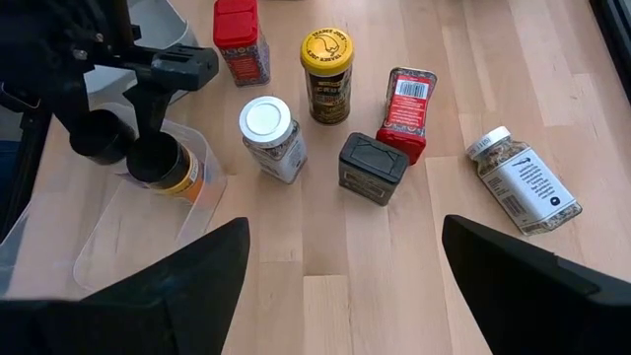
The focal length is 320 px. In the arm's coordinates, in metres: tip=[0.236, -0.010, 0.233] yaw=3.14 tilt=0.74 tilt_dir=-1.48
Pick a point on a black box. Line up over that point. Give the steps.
Black box: pixel (373, 163)
Spot straight below the gripper: (343, 279)
Gap right in the picture ~ 0.029 m
Gap up in the picture ~ 0.092 m
Picture right, in the arm's axes = (cos(yaw), sin(yaw)) = (cos(3.14), sin(3.14)) = (-1.000, 0.002)
Picture up, in the arm's axes = (-sin(yaw), cos(yaw)) = (-0.002, -1.000)
Move = gap right * picture right + gap up * picture up = 0.029 * (-1.000, 0.002) + 0.092 * (-0.002, -1.000) = (-0.029, -0.092) m
Target = tip + move = (0.236, -0.010) + (-0.029, -0.092) = (0.207, -0.102) m
Distance to move = sqrt((-0.029)**2 + (-0.092)**2) = 0.096 m
Already lined up (within 0.02 m)? 0.096 >= 0.02, so no
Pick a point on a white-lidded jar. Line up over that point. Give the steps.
White-lidded jar: pixel (270, 129)
Spot straight below the gripper: (343, 279)
Gap right in the picture ~ -0.057 m
Gap up in the picture ~ 0.114 m
Picture right, in the arm's axes = (cos(yaw), sin(yaw)) = (cos(3.14), sin(3.14)) = (-1.000, 0.002)
Picture up, in the arm's axes = (-sin(yaw), cos(yaw)) = (-0.002, -1.000)
Move = gap right * picture right + gap up * picture up = -0.057 * (-1.000, 0.002) + 0.114 * (-0.002, -1.000) = (0.057, -0.114) m
Target = tip + move = (0.236, -0.010) + (0.057, -0.114) = (0.293, -0.124) m
Distance to move = sqrt(0.057**2 + (-0.114)**2) = 0.127 m
Already lined up (within 0.02 m)? 0.127 >= 0.02, so no
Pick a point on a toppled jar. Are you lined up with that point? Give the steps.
Toppled jar: pixel (539, 205)
Spot straight below the gripper: (343, 279)
Gap right in the picture ~ 0.185 m
Gap up in the picture ~ 0.061 m
Picture right, in the arm's axes = (cos(yaw), sin(yaw)) = (cos(3.14), sin(3.14)) = (-1.000, 0.002)
Picture up, in the arm's axes = (-sin(yaw), cos(yaw)) = (-0.002, -1.000)
Move = gap right * picture right + gap up * picture up = 0.185 * (-1.000, 0.002) + 0.061 * (-0.002, -1.000) = (-0.185, -0.061) m
Target = tip + move = (0.236, -0.010) + (-0.185, -0.061) = (0.051, -0.071) m
Distance to move = sqrt((-0.185)**2 + (-0.061)**2) = 0.195 m
Lined up (within 0.02 m)? 0.195 >= 0.02, so no
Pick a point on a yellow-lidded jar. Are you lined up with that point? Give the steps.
Yellow-lidded jar: pixel (327, 43)
Spot straight below the gripper: (343, 279)
Gap right in the picture ~ -0.008 m
Gap up in the picture ~ 0.198 m
Picture right, in the arm's axes = (cos(yaw), sin(yaw)) = (cos(3.14), sin(3.14)) = (-1.000, 0.002)
Picture up, in the arm's axes = (-sin(yaw), cos(yaw)) = (-0.002, -1.000)
Move = gap right * picture right + gap up * picture up = -0.008 * (-1.000, 0.002) + 0.198 * (-0.002, -1.000) = (0.008, -0.198) m
Target = tip + move = (0.236, -0.010) + (0.008, -0.198) = (0.244, -0.208) m
Distance to move = sqrt(0.008**2 + (-0.198)**2) = 0.198 m
Lined up (within 0.02 m)? 0.198 >= 0.02, so no
